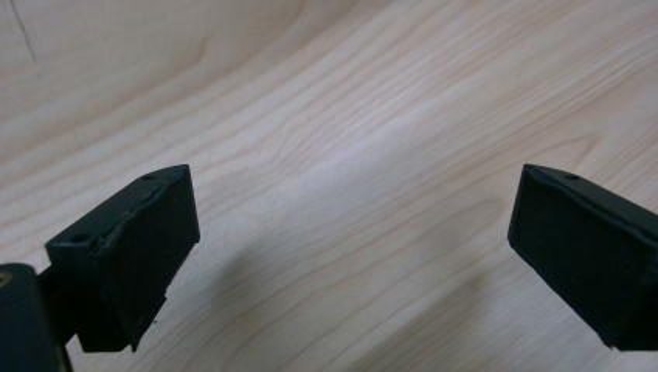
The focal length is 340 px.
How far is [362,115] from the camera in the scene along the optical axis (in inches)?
5.43

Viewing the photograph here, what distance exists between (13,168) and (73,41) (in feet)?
0.22

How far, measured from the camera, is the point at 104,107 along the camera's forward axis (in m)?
0.14

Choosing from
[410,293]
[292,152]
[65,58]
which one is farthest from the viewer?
[65,58]

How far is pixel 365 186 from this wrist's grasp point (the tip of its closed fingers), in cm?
1.3

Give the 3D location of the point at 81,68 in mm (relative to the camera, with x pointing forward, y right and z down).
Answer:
(147, -109, -52)

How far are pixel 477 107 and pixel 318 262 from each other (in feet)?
0.30

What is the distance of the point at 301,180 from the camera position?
0.12 metres

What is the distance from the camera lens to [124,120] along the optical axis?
13.6 centimetres

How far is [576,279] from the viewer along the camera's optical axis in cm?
7.3

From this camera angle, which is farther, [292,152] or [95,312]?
[292,152]

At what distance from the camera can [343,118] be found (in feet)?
0.45

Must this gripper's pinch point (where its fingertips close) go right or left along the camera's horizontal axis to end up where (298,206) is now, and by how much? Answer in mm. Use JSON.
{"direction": "left", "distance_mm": 21}

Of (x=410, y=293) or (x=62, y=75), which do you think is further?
(x=62, y=75)

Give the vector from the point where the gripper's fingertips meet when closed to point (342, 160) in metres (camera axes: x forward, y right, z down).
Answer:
(0.017, -0.005, -0.012)

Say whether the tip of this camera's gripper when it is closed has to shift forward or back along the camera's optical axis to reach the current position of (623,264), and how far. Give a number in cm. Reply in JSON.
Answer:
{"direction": "back", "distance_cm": 4.9}

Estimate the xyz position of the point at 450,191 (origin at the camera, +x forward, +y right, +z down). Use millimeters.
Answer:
(123, 44, 2)

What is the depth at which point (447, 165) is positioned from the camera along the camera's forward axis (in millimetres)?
128

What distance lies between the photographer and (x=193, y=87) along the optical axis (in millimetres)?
143

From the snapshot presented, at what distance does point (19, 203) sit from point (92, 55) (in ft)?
0.24

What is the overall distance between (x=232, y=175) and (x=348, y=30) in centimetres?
9.0

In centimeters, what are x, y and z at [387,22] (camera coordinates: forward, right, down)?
(16.1, 2.8, -7.9)

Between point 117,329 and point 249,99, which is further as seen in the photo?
point 249,99

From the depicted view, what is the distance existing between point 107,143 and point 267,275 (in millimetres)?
84

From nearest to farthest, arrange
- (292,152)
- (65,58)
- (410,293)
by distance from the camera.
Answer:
(410,293), (292,152), (65,58)

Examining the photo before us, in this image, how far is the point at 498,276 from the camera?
0.358ft
